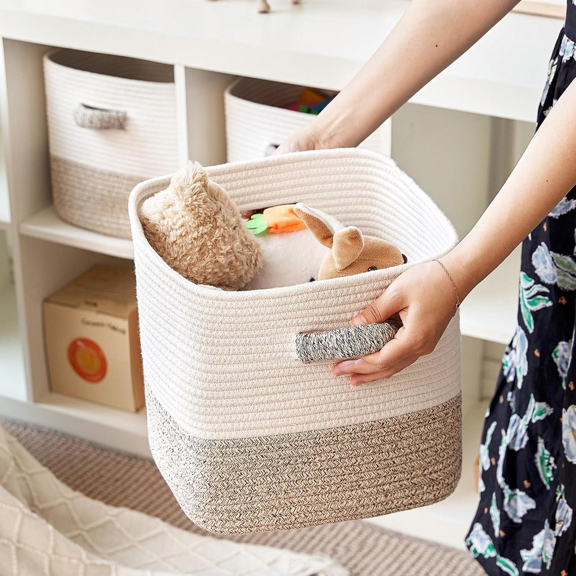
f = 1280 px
### What depth would a depth sensor at the camera report for the plush carrot toy at (276,220)? In meters, please. Format: JSON
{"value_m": 1.5}

### What depth would a depth sensor at the camera report for the second woven basket on shelf at (106,134)? In meters, please. Format: JSON
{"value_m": 2.3}

### What depth would a depth sensor at the camera report for the cardboard box? In meters, please. Format: JSON
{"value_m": 2.5}

### What depth would a depth sensor at the camera report for pixel (567,244)? In meters, please. Format: JSON
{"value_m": 1.6}

### What depth would a depth sensor at the camera report for pixel (224,305)? In meters, please. Format: JSON
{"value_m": 1.3}

### What depth would a depth sensor at the camera report for the thin gold bracelet? In meters, please. Format: JSON
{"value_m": 1.3}

### Looking at this photo, what's the depth of the white cotton rope basket at (281,402)? In meters, please. Format: JSON
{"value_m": 1.4}

